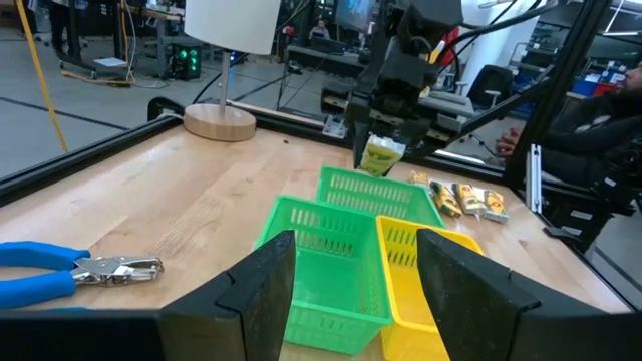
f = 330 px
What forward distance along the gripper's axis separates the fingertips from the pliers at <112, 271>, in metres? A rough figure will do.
Something like 0.13 metres.
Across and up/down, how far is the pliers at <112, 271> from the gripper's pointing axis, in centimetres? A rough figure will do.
The alignment correction needed for the pliers at <112, 271> in the end effector's frame is 19 centimetres to the left and 10 centimetres down.
